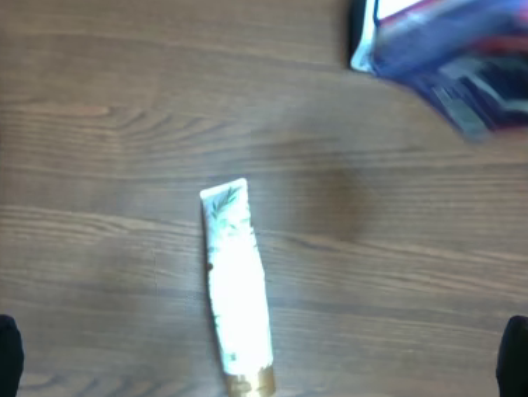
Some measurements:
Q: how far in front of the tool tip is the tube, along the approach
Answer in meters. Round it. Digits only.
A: 0.28
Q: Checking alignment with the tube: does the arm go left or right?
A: left
